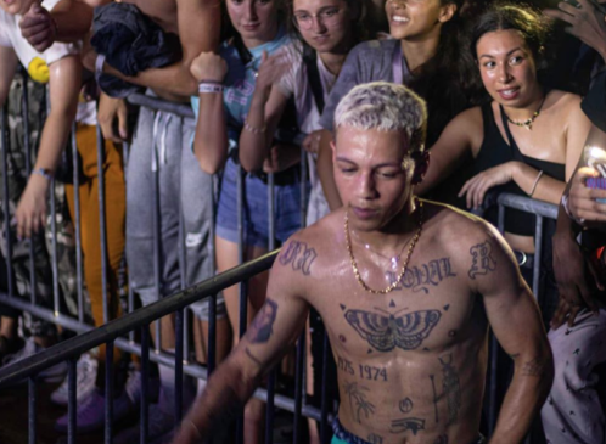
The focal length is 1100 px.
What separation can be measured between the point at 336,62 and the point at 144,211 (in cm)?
130

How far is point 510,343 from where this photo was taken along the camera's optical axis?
316cm

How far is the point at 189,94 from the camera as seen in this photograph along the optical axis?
5.09m

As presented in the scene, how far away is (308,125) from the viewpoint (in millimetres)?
4727

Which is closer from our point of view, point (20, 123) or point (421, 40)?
point (421, 40)

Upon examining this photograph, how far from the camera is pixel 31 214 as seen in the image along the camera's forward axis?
5428 mm

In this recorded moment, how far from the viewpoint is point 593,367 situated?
390 cm

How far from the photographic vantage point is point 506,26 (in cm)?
399

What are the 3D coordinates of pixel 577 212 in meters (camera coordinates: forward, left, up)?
(3.76, -0.94, 0.03)

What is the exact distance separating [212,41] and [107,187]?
986 millimetres

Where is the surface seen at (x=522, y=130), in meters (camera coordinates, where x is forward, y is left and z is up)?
(4.09, -0.82, 0.34)

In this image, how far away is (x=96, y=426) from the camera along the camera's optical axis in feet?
18.0

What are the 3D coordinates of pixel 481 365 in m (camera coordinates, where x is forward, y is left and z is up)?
(3.29, -0.53, -0.43)

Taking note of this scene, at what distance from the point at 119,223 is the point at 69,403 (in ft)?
8.07

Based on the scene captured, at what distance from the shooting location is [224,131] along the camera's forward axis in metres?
4.84

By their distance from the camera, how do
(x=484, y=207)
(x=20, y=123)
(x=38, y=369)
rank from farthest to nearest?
(x=20, y=123) > (x=484, y=207) > (x=38, y=369)

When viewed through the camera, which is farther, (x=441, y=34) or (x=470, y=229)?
(x=441, y=34)

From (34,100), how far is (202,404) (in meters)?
3.11

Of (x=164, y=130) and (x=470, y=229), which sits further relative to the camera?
(x=164, y=130)

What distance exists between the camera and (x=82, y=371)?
5.77m

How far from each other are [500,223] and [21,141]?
9.82 ft

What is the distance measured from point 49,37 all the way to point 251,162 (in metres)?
1.30

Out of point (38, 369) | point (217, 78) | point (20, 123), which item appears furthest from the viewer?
point (20, 123)
